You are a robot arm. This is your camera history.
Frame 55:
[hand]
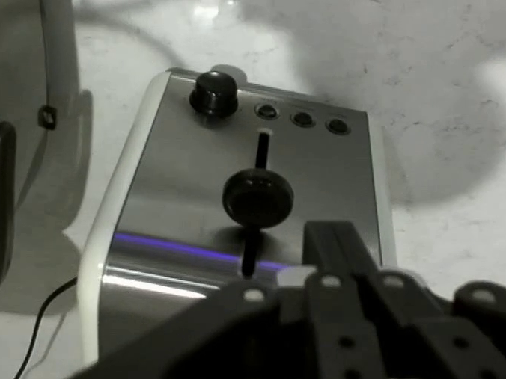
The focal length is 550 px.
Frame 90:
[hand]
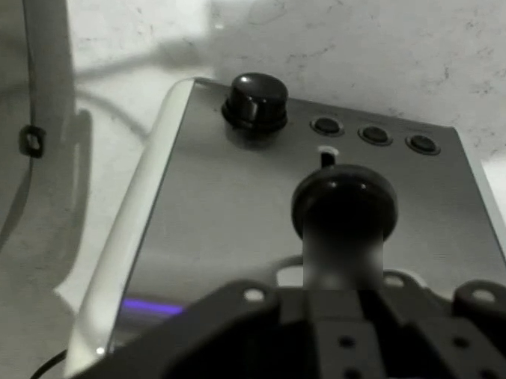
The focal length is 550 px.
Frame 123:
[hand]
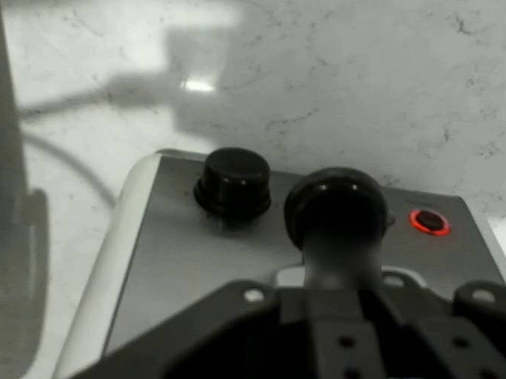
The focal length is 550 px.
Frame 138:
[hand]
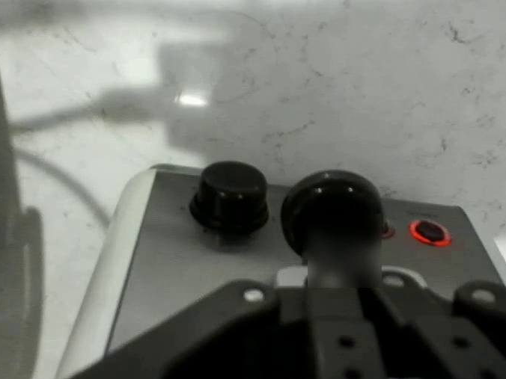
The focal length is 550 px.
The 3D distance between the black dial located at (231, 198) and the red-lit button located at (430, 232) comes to 0.080 metres.
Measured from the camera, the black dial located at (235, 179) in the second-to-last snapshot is 0.193 metres away.
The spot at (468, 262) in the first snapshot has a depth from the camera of 0.487 metres.
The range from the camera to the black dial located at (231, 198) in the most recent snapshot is 0.190 metres.
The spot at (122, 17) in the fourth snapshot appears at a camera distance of 0.212 metres.
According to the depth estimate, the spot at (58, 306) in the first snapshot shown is 0.597 metres from the camera.
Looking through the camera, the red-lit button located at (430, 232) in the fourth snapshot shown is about 0.213 metres away.
